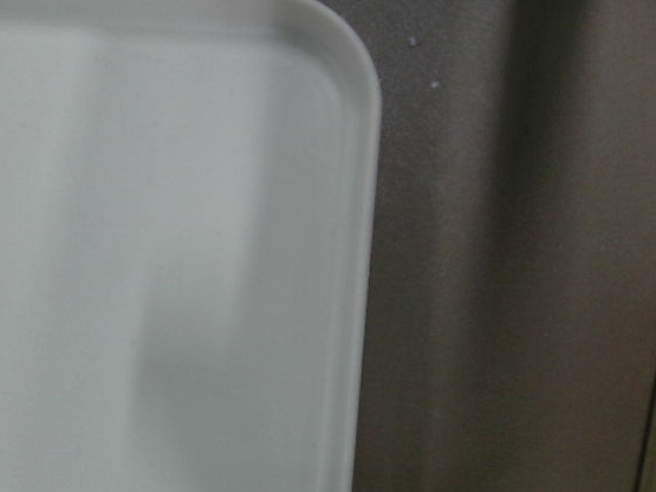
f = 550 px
How far off is the point at (615, 279) from whoever took this picture? Reply in plain English.
Estimated at 16.2 cm.
Give me the depth of the point at (10, 98). Reply in plain English.
Somewhere near 16.4 cm.
How far is the point at (400, 105) from me, looking through this camera? Reply in plain English.
Looks like 16.6 cm.
camera to the point at (144, 105) distance pls
Reply in plain English.
It's 16.5 cm away.
How long would a straight line from the point at (144, 105) to the point at (571, 304) be? Reply in plain English.
They're about 14.0 cm apart.
distance from camera to the point at (21, 393)? Reply in plain English.
The depth is 15.8 cm.
